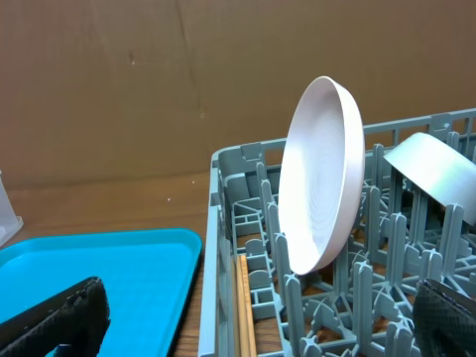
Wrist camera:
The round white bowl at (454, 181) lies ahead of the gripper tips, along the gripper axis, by 8 inches.
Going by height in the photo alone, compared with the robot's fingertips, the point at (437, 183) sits higher.
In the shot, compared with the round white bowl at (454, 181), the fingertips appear lower.
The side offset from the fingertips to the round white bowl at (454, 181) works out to 7 inches right.
